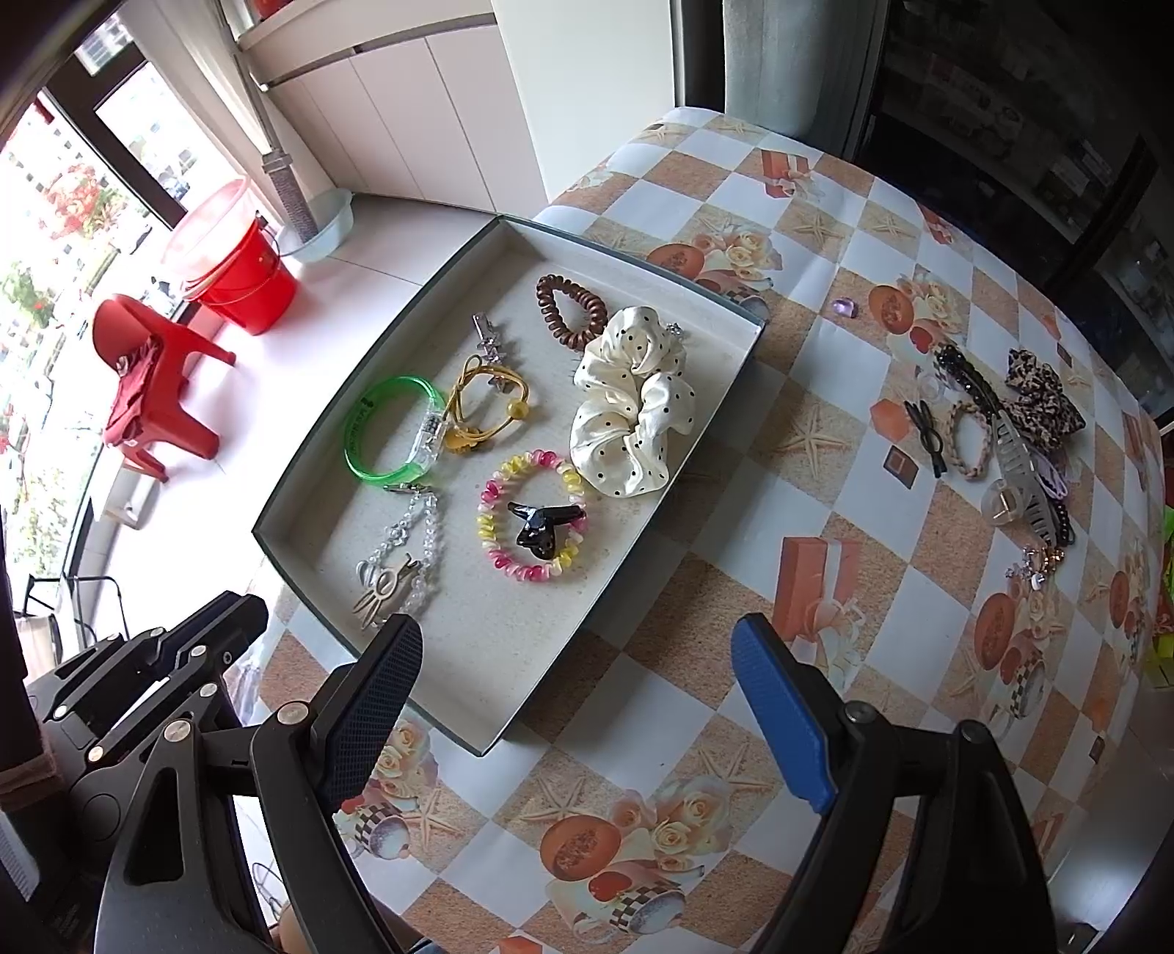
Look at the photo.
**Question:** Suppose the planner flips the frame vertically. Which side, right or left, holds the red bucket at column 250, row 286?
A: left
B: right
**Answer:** A

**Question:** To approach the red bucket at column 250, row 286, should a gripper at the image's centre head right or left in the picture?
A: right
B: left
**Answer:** B

